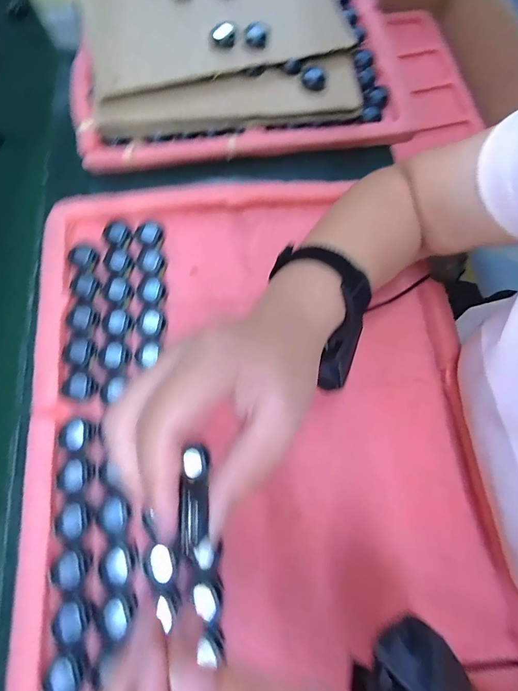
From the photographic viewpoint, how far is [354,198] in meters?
0.32

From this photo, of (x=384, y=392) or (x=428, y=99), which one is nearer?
(x=384, y=392)

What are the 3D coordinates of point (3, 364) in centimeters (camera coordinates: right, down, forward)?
(-31.1, 1.5, 45.7)

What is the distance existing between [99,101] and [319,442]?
0.41 meters

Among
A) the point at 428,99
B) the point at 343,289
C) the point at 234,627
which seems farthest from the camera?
the point at 428,99

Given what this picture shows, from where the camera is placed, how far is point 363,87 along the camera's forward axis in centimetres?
41.6

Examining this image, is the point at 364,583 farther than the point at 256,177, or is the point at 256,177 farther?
the point at 256,177

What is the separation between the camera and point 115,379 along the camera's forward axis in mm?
339

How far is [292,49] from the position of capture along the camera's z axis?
524mm

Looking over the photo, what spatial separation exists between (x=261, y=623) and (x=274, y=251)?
0.30m

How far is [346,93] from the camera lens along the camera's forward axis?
1.269 feet

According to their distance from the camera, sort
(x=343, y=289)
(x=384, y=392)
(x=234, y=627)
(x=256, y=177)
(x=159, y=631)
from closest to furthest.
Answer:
1. (x=159, y=631)
2. (x=343, y=289)
3. (x=234, y=627)
4. (x=384, y=392)
5. (x=256, y=177)

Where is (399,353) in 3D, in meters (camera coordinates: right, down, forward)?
(0.128, -0.001, 0.380)

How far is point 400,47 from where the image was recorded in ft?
2.41

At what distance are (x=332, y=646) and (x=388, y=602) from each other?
5.2 centimetres

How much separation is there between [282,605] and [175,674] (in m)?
0.22

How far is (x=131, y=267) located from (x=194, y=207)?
0.290 feet

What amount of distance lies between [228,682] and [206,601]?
0.18m

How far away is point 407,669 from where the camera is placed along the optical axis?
9.05 inches

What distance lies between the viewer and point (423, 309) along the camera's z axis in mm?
380

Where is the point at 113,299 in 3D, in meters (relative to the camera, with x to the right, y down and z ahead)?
(-0.139, -0.048, 0.352)

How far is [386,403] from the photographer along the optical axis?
0.38 meters
